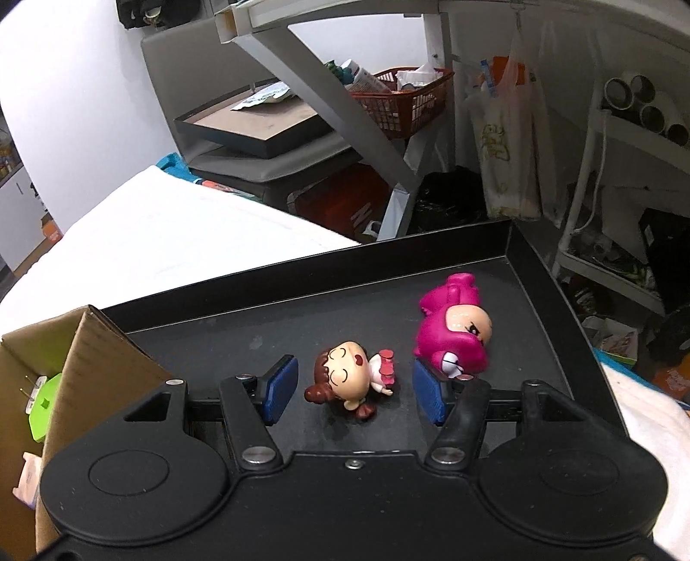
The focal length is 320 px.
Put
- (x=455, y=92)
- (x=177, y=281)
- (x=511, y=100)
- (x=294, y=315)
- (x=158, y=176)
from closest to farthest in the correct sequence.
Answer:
(x=294, y=315) → (x=177, y=281) → (x=511, y=100) → (x=158, y=176) → (x=455, y=92)

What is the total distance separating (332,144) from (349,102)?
140 millimetres

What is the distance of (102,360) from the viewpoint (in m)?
0.11

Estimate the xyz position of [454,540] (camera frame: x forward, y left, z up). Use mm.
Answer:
(35, -15, -38)

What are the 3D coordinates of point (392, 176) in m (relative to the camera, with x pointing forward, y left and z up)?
(0.521, -0.064, 0.183)

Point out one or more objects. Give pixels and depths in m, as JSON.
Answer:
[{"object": "brown-haired doll figurine", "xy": [349, 380], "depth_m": 0.138}, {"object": "black tray", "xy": [302, 276], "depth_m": 0.209}, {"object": "red basket", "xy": [401, 104], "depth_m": 0.396}, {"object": "magenta figurine", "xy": [453, 332], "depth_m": 0.143}]

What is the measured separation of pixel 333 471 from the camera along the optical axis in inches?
2.09

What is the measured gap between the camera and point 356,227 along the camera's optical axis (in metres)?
0.66

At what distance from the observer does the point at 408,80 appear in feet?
1.66

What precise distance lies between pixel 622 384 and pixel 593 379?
0.04 m

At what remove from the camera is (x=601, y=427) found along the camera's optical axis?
0.05 meters

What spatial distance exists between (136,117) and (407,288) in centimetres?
157.1

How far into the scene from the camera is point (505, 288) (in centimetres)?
19.4

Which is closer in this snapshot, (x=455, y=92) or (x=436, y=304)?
(x=436, y=304)

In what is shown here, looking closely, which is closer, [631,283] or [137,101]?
[631,283]

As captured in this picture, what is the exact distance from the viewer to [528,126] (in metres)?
0.36

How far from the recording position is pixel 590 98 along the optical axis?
375 millimetres

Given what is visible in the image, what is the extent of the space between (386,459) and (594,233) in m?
0.53
